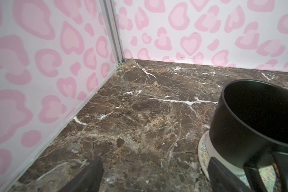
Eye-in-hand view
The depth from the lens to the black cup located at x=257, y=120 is 16.0cm.
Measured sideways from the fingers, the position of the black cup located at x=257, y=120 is 14.9cm to the right.
